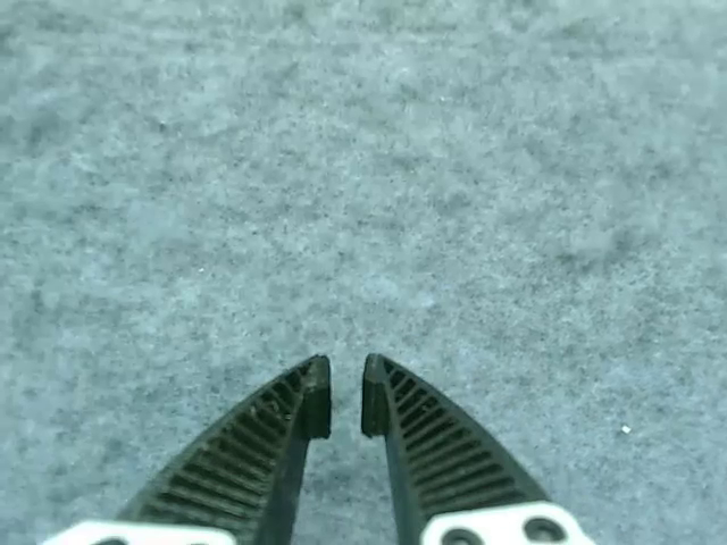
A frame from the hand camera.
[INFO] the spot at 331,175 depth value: 15.9 cm.
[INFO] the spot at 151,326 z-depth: 14.9 cm.
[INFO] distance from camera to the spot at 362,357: 14.8 cm.
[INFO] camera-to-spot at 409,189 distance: 15.8 cm.
